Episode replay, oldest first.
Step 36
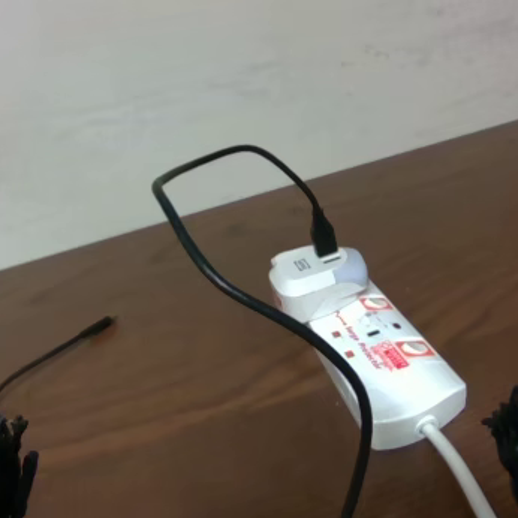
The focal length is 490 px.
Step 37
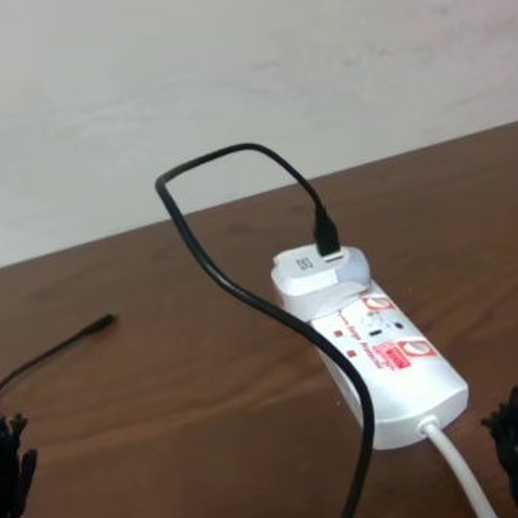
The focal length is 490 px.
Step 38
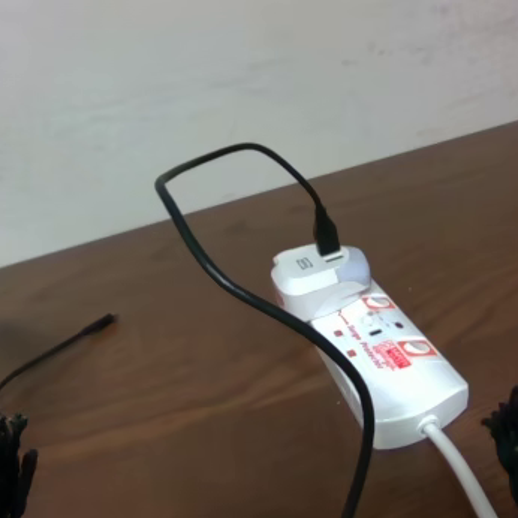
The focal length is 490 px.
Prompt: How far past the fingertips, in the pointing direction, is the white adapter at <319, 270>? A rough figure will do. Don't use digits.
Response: twenty-four centimetres

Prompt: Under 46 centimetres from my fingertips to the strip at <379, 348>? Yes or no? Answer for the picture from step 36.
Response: yes

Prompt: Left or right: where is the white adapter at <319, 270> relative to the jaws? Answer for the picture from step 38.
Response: right

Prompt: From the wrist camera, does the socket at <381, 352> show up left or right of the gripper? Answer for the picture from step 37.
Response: right

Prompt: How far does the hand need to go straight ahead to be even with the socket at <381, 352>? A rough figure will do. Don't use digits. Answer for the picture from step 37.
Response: eighteen centimetres

